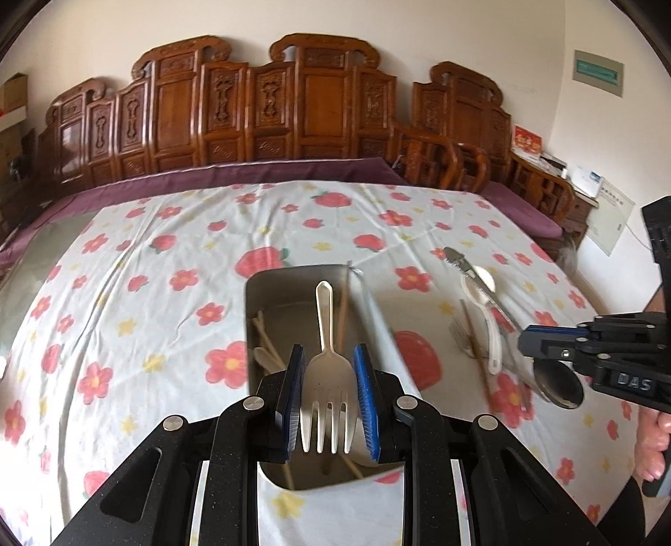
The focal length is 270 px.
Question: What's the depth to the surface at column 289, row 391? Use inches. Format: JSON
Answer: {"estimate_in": 3.4}

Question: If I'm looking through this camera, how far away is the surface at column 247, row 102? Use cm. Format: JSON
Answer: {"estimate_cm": 97.5}

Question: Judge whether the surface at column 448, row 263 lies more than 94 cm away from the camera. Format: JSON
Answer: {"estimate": false}

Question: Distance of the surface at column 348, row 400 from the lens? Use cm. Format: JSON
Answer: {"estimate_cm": 11.1}

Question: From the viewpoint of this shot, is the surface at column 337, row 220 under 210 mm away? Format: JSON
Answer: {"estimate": false}

